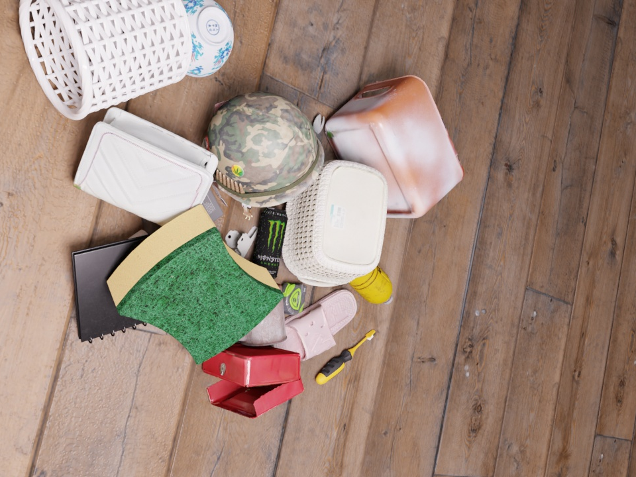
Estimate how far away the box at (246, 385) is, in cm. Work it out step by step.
Opposite edges: (207, 388), (303, 388)
True size across the line of sight ≈ 17.5 cm
Apparent size = 303 - 207 = 96 px
Focal length ≈ 610 px
Distance from the camera = focal length * true size / apparent size = 610 * 17.5 / 96 = 111.2 cm
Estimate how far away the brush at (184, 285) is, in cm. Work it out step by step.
Opposite edges: (143, 240), (242, 338)
True size across the line of sight ≈ 22.9 cm
Apparent size = sqrt((242 - 143)^2 + (338 - 240)^2) = 139 px
Distance from the camera = focal length * true size / apparent size = 610 * 22.9 / 139 = 100.5 cm
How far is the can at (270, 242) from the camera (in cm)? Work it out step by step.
Opposite edges: (284, 210), (271, 275)
True size across the line of sight ≈ 12.7 cm
Apparent size = sqrt((284 - 271)^2 + (275 - 210)^2) = 66 px
Distance from the camera = focal length * true size / apparent size = 610 * 12.7 / 66 = 117.4 cm
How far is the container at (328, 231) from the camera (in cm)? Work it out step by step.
Opposite edges: (334, 160), (334, 286)
True size across the line of sight ≈ 24.4 cm
Apparent size = 286 - 160 = 126 px
Distance from the camera = focal length * true size / apparent size = 610 * 24.4 / 126 = 118.1 cm
